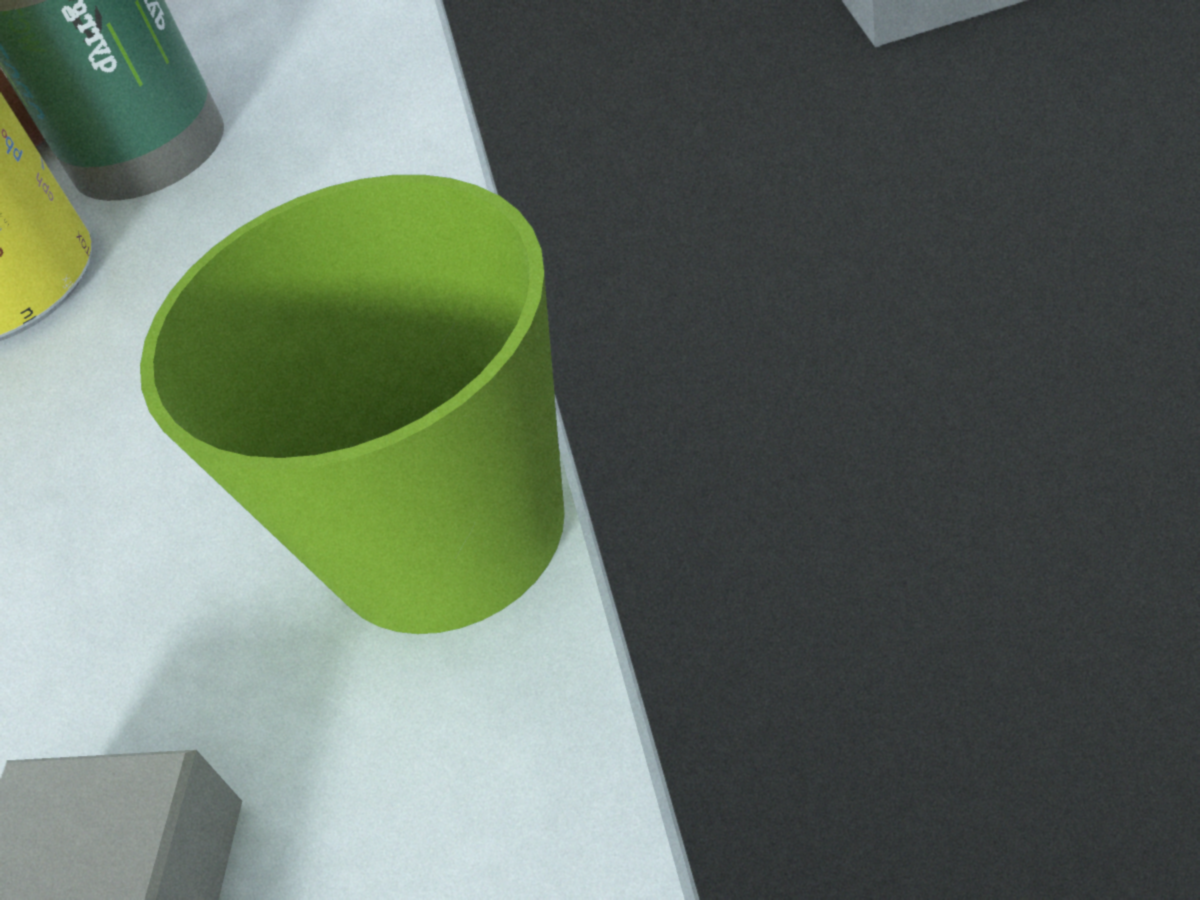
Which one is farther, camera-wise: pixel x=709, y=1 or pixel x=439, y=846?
Pixel x=709, y=1

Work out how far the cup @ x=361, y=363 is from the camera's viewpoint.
33.5 cm

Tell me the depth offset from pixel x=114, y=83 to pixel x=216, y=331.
-13.3 cm

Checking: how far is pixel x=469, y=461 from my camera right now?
26.8 cm

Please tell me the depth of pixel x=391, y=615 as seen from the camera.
31.1 cm

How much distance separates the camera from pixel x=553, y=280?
144.0 cm

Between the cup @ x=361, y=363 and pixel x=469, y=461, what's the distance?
7.9 cm

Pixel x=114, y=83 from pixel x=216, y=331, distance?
17.9 cm

